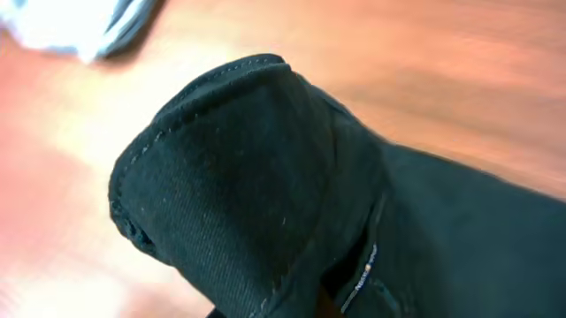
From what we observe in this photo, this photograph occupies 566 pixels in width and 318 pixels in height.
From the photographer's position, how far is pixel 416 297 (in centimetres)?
20.4

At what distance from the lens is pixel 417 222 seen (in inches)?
8.76

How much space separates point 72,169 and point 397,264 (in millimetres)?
330

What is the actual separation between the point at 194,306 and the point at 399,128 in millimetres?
230

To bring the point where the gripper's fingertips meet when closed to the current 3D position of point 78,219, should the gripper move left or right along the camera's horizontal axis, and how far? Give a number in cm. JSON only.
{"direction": "left", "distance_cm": 20.2}

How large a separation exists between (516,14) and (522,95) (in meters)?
0.085

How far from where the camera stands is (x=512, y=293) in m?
0.197

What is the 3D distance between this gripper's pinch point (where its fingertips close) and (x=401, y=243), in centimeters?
15.3

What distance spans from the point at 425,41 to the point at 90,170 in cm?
36.2

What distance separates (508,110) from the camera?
0.237m

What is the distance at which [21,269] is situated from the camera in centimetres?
27.9

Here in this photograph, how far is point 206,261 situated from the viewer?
0.252ft

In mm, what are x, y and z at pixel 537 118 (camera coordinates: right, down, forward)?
(208, -32, 231)

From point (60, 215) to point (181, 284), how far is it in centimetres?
15.5

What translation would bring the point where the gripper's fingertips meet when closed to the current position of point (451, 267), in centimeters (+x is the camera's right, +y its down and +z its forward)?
(12.6, 4.5, 11.4)

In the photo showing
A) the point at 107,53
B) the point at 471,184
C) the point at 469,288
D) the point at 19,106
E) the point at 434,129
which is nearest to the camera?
the point at 469,288

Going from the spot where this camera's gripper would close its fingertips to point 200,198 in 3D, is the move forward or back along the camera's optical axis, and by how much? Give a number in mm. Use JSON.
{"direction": "back", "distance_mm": 18}

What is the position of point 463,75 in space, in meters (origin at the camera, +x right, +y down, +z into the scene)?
(0.164, -0.074, 0.254)

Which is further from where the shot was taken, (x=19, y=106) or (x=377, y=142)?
(x=19, y=106)

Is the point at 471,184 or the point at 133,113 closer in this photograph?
the point at 471,184

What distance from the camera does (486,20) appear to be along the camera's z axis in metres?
0.266

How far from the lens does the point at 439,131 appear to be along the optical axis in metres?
0.243

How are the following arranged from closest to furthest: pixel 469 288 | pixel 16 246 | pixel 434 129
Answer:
pixel 469 288
pixel 434 129
pixel 16 246

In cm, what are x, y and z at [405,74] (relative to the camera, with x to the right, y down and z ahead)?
(11.6, -7.8, 26.6)

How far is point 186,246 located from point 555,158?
0.277m

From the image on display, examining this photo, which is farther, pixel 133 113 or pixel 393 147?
pixel 133 113

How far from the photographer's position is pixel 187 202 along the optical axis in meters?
0.076
